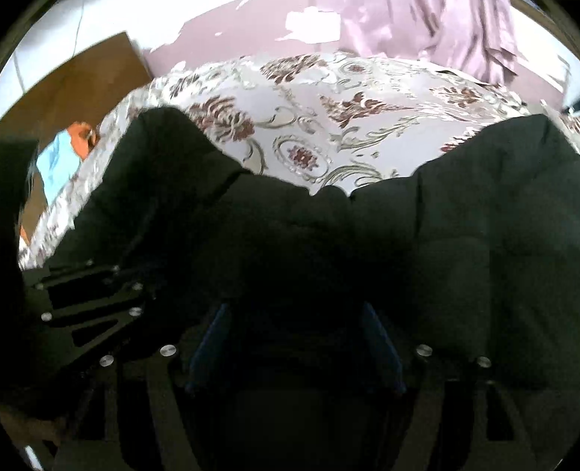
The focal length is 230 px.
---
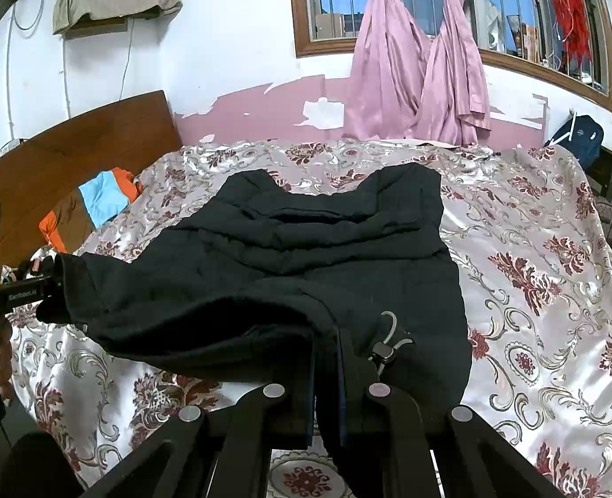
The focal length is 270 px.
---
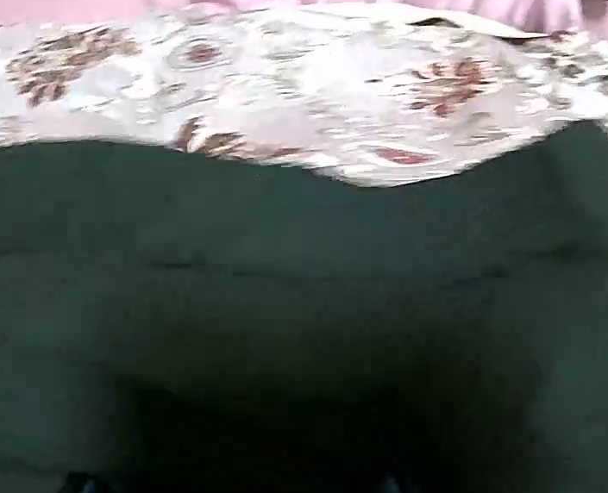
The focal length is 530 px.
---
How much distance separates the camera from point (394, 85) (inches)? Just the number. 22.0
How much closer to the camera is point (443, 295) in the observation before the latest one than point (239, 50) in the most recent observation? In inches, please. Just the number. 11.0
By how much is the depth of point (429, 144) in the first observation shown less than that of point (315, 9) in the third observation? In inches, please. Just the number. 22.7
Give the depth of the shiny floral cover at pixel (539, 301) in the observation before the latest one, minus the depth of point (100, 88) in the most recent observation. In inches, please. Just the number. -7.4
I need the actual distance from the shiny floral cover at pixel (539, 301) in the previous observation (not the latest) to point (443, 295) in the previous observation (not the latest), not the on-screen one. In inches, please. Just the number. 10.4
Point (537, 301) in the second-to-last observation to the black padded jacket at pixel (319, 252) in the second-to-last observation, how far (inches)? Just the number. 15.9
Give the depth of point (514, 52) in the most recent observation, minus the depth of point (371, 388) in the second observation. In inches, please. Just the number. 22.7
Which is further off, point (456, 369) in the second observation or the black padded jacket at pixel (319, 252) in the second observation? black padded jacket at pixel (319, 252) in the second observation
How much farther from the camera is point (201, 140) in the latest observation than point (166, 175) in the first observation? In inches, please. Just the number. 12.3
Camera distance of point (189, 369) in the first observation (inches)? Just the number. 2.5
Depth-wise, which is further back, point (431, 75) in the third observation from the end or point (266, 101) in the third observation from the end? point (431, 75) in the third observation from the end
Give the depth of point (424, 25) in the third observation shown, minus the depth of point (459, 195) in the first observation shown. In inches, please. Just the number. 25.2
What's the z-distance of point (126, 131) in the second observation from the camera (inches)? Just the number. 43.7
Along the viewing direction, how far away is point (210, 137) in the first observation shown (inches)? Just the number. 11.2
